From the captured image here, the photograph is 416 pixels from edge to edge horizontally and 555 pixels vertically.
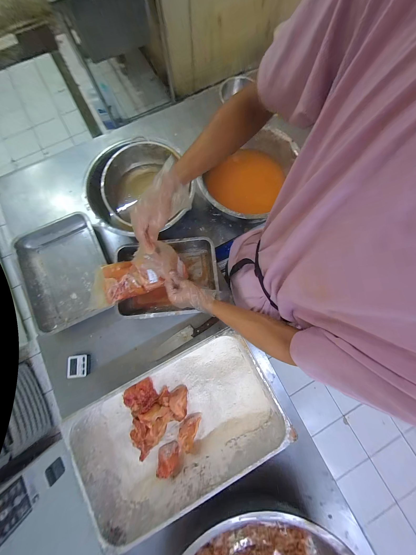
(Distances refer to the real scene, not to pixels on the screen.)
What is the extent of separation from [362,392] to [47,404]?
6.508ft

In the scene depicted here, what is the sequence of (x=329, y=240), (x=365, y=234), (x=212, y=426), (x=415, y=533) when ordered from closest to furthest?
(x=365, y=234)
(x=329, y=240)
(x=212, y=426)
(x=415, y=533)

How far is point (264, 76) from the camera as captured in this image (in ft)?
0.89

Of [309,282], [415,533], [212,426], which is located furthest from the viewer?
[415,533]

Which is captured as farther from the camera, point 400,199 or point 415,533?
point 415,533

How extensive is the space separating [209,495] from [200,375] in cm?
26.0

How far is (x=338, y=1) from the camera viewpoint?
166 millimetres

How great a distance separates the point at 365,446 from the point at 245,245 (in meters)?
2.30

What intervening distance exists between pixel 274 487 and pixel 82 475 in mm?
562

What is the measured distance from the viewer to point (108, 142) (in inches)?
32.79

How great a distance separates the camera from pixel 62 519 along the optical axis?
1151 mm

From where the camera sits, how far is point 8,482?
0.98 metres

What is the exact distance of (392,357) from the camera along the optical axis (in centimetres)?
18.5

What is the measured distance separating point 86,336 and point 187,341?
14.58 inches

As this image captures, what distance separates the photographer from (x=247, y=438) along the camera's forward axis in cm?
52.3

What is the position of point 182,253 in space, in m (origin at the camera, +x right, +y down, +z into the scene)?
(-0.099, -0.091, 0.687)

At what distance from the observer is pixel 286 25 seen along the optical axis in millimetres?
220

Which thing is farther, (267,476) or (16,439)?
(16,439)

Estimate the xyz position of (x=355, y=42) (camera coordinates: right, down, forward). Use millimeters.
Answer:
(135, -215, 164)

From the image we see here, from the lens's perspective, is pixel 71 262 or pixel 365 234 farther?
pixel 71 262

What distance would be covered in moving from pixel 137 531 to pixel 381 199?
80.2cm

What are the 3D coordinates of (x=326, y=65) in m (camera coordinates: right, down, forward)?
(0.130, -0.233, 0.197)

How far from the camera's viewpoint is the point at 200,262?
689 mm
